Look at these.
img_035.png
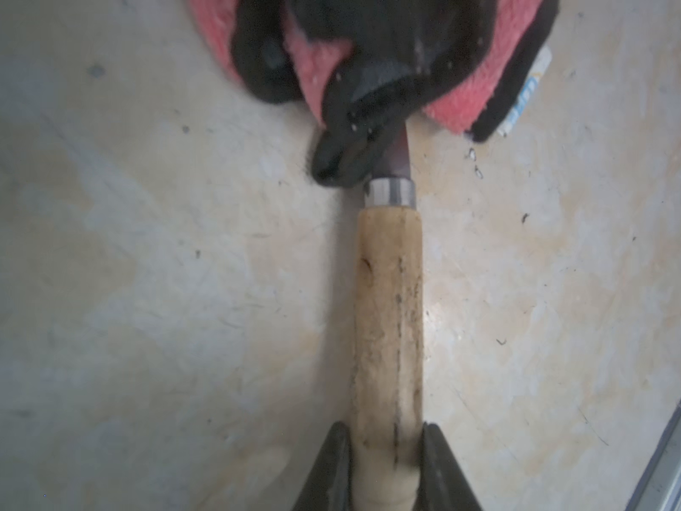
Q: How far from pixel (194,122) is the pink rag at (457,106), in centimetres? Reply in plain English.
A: Just about 6.8 centimetres.
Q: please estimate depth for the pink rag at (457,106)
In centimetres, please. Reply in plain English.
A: Estimated at 7.4 centimetres.
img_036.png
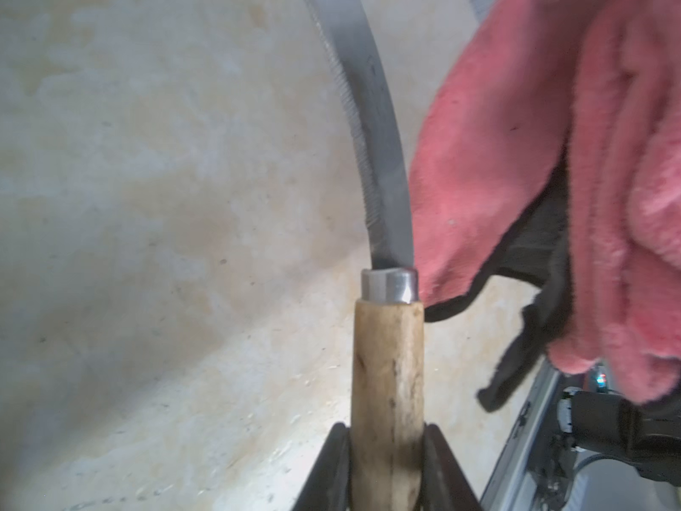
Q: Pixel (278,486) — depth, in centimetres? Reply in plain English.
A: 16.9 centimetres from the camera.
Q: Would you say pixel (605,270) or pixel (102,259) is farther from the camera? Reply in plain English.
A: Pixel (102,259).
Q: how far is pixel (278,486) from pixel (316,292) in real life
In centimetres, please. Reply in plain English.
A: Close to 11.1 centimetres.
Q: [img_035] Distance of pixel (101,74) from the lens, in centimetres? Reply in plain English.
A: About 7.5 centimetres.
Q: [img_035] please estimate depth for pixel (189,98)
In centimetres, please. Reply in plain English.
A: About 8.0 centimetres from the camera.
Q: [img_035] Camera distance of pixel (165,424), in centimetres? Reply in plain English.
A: Pixel (165,424) sits about 7.8 centimetres away.
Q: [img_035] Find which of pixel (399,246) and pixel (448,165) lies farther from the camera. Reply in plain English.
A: Probably pixel (448,165).
